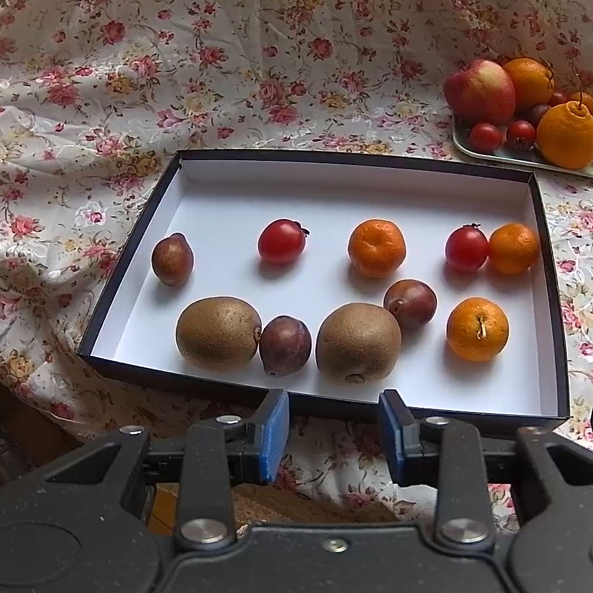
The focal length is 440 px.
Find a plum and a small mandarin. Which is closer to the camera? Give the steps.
Plum: pixel (285, 345), depth ≈ 27.1 cm
Small mandarin: pixel (513, 249), depth ≈ 29.9 cm
Depths: 27.1 < 29.9
Closer: plum
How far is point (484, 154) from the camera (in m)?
0.406
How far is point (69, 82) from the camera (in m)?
0.316
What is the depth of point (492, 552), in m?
0.055
